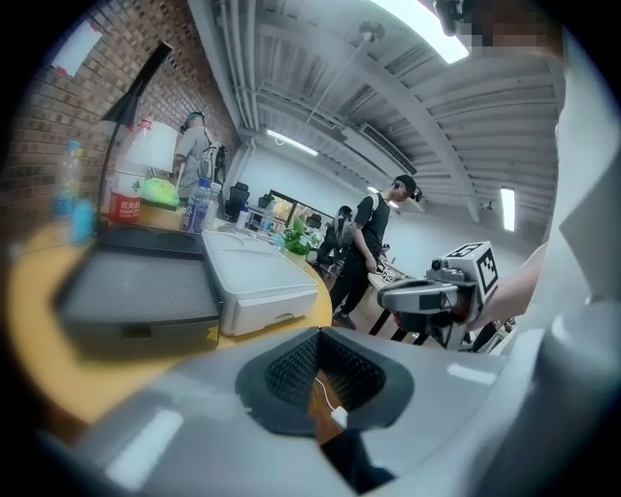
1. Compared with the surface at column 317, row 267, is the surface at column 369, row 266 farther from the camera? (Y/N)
N
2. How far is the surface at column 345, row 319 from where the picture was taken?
1.6 m
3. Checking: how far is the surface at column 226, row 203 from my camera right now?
3.0 m
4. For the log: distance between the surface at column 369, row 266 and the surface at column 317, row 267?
1.9 m
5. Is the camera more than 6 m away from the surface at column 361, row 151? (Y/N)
N
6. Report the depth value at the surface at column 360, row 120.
2.0 m
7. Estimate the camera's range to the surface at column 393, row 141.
2.1 m
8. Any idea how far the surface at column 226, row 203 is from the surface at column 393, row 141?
3.7 m
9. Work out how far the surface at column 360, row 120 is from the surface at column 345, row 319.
3.1 m
